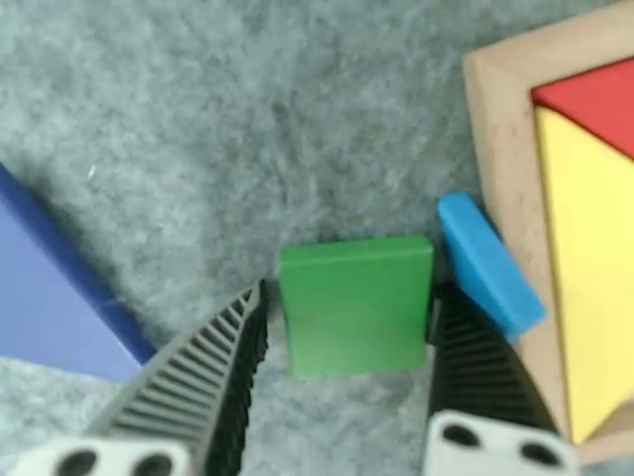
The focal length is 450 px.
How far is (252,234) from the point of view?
3.96 inches

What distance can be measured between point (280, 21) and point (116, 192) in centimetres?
4.9

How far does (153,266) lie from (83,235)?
1.6 centimetres

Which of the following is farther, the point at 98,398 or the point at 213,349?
the point at 98,398

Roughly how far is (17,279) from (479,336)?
0.097 metres

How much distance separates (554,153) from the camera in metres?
0.085

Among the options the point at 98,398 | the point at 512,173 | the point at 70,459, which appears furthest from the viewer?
the point at 98,398

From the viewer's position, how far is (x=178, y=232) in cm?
10.0

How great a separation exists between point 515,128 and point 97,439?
89 mm

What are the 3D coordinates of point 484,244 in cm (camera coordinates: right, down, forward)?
(3.6, 0.2, 9.1)

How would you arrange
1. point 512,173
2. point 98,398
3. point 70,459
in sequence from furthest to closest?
point 98,398 → point 512,173 → point 70,459

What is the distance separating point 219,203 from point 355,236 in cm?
3.1

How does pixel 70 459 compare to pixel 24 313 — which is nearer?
pixel 70 459

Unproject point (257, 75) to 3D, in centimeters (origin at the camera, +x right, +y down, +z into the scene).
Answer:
(-1.0, -3.1, 8.9)

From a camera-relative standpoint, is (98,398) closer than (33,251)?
No

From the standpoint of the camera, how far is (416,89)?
0.090 meters

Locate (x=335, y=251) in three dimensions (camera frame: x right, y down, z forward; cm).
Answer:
(0.6, 0.4, 9.5)

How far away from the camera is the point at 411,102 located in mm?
91

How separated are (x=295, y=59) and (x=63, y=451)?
77 millimetres

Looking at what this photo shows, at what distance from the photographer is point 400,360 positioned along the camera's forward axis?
104 millimetres

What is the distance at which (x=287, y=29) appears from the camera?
0.086 meters

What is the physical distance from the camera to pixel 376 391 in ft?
0.389

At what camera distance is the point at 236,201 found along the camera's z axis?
98 mm
